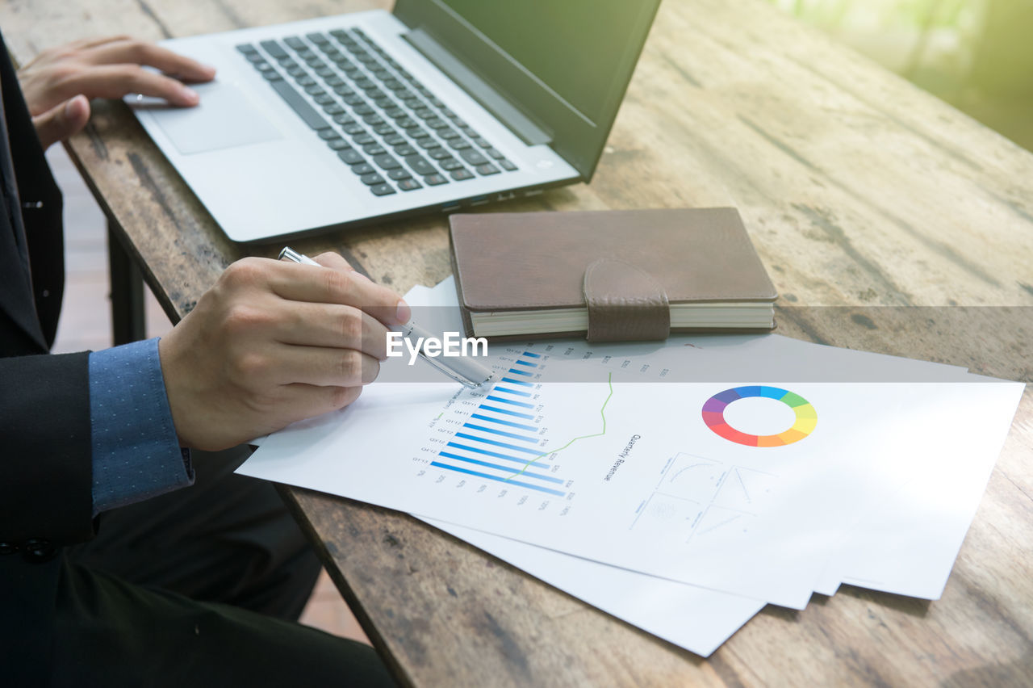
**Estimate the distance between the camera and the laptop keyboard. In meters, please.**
0.868

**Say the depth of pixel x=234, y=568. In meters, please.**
0.931

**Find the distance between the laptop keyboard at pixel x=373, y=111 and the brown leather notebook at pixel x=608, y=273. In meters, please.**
0.249

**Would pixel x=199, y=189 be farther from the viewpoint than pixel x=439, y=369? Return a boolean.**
True

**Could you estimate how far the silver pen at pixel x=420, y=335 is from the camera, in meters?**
0.677

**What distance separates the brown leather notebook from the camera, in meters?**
0.703

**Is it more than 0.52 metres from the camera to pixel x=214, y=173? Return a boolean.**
True

